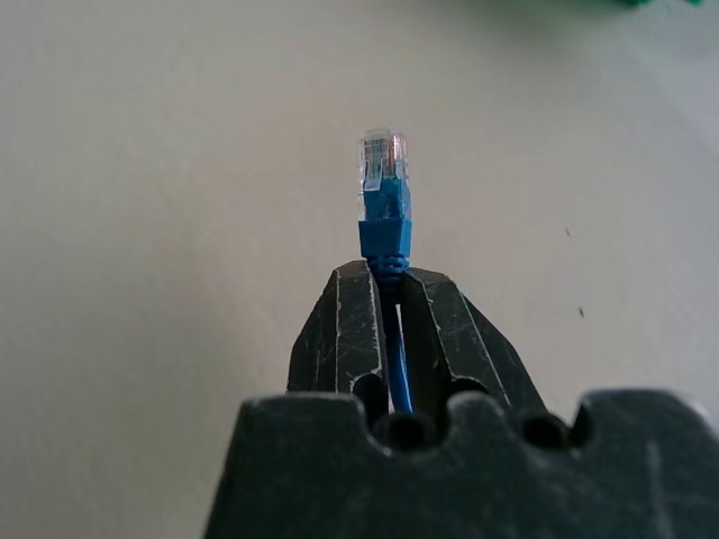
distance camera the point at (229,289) roughly 13.6 centimetres
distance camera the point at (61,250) roughly 13.6 centimetres
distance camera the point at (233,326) roughly 13.2 centimetres
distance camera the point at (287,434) roughly 5.4 centimetres
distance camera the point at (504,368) roughly 6.6 centimetres
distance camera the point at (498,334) roughly 7.4 centimetres
